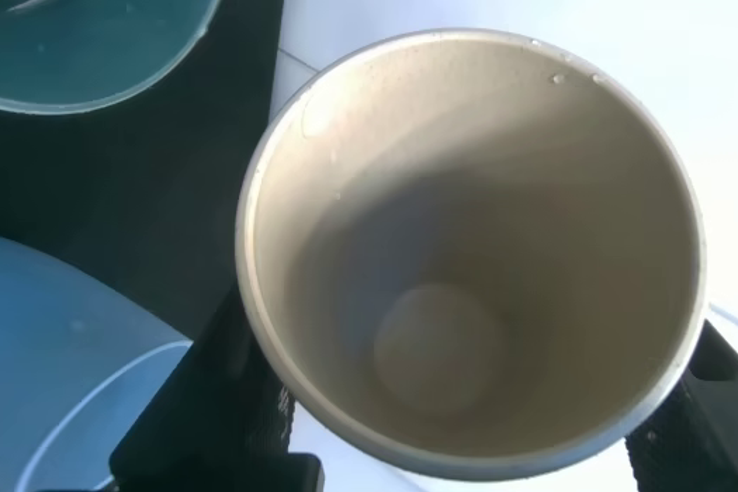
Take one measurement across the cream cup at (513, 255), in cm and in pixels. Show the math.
Physical size ≈ 7.4 cm
Edge pixels: (238, 255), (704, 255)
Apparent size = 704 - 238 = 466 px
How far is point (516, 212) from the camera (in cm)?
11.8
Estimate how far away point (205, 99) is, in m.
0.254
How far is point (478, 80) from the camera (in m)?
0.092
